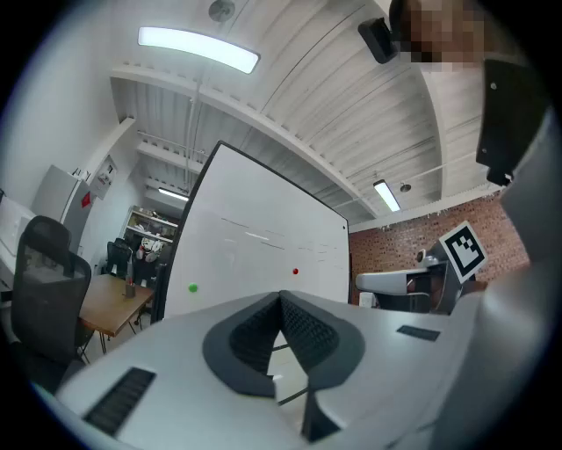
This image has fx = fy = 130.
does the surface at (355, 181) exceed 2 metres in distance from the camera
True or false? True
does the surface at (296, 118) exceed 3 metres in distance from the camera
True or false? False
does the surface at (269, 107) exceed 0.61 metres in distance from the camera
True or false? True
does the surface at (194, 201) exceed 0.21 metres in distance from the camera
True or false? True
